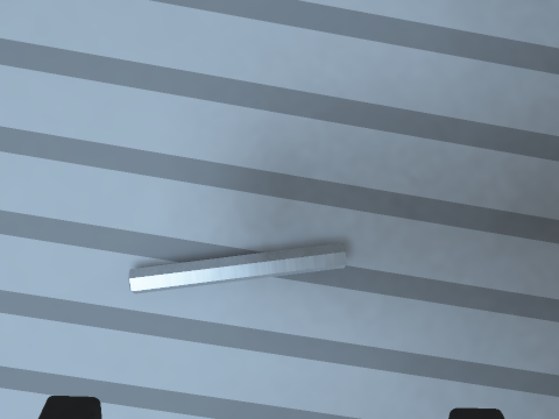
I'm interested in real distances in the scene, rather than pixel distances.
distance between pixel (310, 197) and pixel (468, 343) - 3.4 inches
pixel (79, 197) camera depth - 8.7 inches
line length pixel (415, 62) to pixel (495, 25) - 1.2 inches
pixel (310, 197) depth (from camera) - 8.9 inches
est. distance pixel (257, 101) to pixel (30, 367) - 5.3 inches
pixel (468, 343) z distance from camera - 9.4 inches
